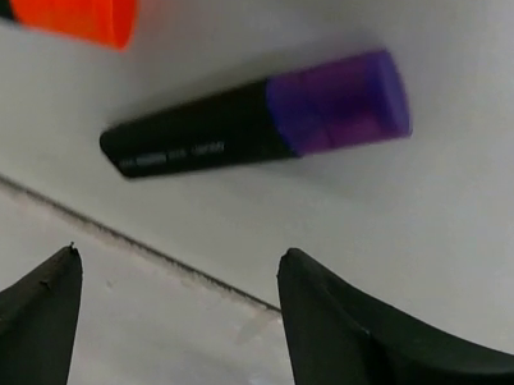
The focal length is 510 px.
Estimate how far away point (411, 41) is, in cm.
12.5
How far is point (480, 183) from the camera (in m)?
0.15
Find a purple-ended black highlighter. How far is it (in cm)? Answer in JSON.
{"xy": [343, 104], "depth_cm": 13.0}
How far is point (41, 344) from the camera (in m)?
0.10
